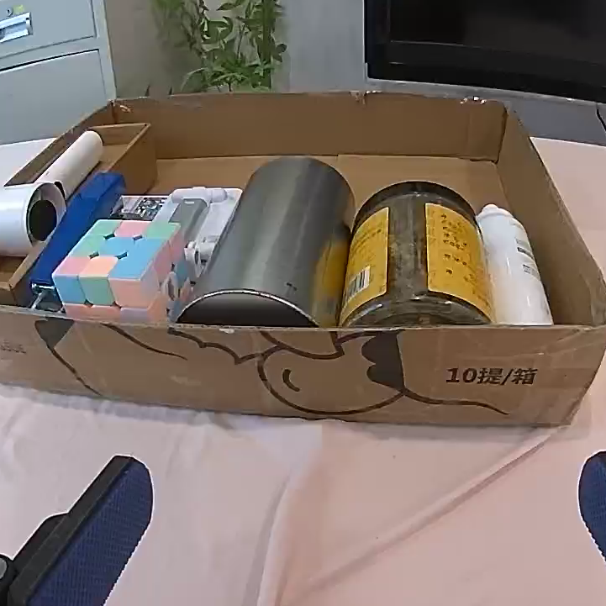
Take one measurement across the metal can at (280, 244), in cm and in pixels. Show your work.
Real size ≈ 8.7 cm
Endpoints: (221, 235), (346, 255)
Apparent size = sqrt((346 - 221)^2 + (255 - 235)^2) = 127 px
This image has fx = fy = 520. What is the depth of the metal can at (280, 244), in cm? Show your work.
Depth = focal length * real size / apparent size = 520 * 8.7 / 127 = 35.6 cm
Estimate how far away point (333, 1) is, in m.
1.037
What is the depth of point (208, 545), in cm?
25.7
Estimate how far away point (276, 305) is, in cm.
29.2
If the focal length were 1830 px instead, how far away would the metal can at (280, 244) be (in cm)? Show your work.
Depth = focal length * real size / apparent size = 1830 * 8.7 / 127 = 125.4 cm
